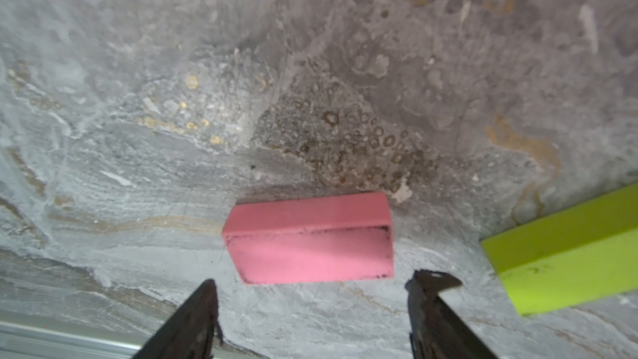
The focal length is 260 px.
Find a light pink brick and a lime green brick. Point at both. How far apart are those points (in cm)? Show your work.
Light pink brick: at (309, 239), depth ≈ 8.8 cm
Lime green brick: at (597, 248), depth ≈ 8.1 cm
Gap in the image plane ≈ 9.1 cm
Depth gap = 8.8 - 8.1 = 0.7 cm
Distance = sqrt(gap in the image plane^2 + depth gap^2) = sqrt(9.1^2 + 0.7^2) = 9.1 cm
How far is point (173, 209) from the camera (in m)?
0.106
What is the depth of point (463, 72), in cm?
7.3
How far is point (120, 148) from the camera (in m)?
0.094
